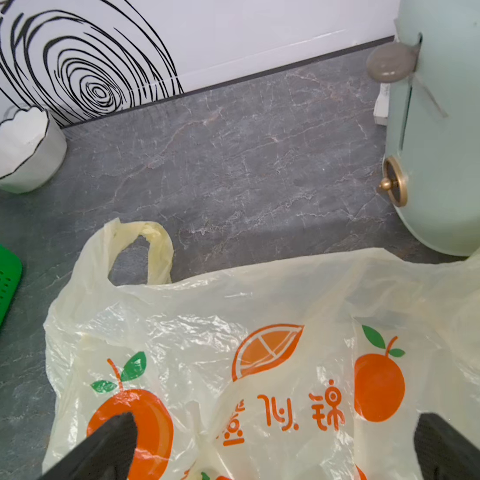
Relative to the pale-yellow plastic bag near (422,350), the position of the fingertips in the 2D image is lower.
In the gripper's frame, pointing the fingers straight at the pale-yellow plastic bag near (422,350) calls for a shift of 4.4 in right and 2.7 in down.
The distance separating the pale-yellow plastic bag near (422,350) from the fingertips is 6.7 in.
